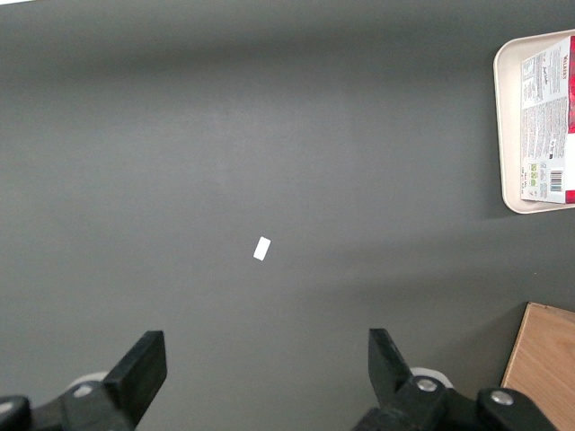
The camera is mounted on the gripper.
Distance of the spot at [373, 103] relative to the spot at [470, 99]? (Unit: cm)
About 15.0cm.
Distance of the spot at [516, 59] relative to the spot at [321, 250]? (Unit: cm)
About 41.6cm.
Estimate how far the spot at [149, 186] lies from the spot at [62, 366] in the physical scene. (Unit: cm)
About 36.9cm.
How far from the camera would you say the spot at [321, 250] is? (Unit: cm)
About 57.7cm.
